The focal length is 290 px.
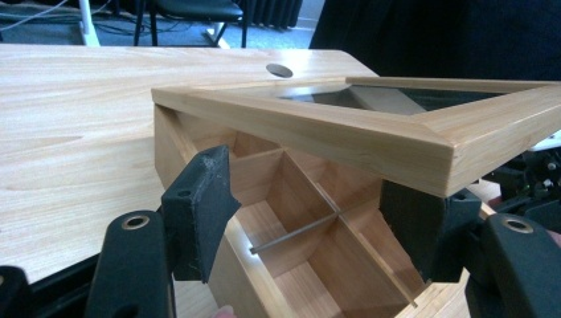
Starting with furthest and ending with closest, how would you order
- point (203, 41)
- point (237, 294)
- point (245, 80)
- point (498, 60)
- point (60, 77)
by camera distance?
point (203, 41) → point (498, 60) → point (245, 80) → point (60, 77) → point (237, 294)

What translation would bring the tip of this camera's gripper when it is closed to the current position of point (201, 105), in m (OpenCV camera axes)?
(-0.059, -0.041, 0.066)

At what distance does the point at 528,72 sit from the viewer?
1002 mm

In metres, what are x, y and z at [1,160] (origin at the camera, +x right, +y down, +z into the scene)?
(-0.235, 0.001, 0.241)

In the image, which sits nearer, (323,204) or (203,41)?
(323,204)

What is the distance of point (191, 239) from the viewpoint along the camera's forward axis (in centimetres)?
7.3

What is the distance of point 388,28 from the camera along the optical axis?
4.731 ft

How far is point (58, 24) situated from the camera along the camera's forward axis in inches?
61.85

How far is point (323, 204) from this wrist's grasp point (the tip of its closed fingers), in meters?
0.104

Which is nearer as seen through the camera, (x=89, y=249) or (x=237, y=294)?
(x=237, y=294)

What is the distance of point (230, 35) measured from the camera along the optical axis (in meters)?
1.994

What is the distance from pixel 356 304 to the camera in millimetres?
205

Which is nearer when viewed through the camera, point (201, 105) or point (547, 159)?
point (201, 105)

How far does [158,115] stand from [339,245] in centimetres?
17.5

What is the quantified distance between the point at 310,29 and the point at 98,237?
2.743 m

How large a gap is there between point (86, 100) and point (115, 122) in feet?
0.168

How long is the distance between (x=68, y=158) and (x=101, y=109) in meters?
0.080

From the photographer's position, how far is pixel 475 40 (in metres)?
1.122

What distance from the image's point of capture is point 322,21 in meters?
1.458

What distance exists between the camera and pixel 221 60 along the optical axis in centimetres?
48.1

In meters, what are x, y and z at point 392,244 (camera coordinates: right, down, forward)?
(0.098, 0.075, 0.251)

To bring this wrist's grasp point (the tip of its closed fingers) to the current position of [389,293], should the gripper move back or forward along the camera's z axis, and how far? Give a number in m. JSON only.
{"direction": "forward", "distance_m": 0.065}

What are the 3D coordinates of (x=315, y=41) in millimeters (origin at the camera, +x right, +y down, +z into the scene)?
(186, -627, 1530)

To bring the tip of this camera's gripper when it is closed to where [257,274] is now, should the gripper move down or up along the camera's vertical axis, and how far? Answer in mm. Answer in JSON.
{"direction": "down", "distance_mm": 54}

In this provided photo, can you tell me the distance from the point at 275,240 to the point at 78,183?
0.186 m

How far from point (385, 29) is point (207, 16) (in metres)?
0.893

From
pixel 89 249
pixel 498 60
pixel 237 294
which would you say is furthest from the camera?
pixel 498 60
